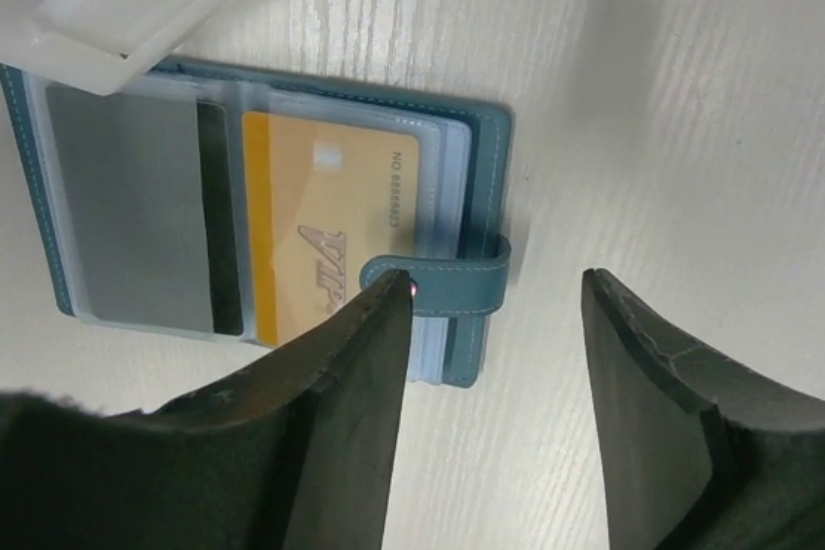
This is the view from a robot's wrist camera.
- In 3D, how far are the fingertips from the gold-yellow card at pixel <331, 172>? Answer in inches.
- Around 2.9 inches to the gold-yellow card at pixel <331, 172>.
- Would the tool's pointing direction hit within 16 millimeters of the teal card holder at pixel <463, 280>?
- No.
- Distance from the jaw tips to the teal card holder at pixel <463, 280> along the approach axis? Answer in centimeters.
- Roughly 2.3 centimeters.
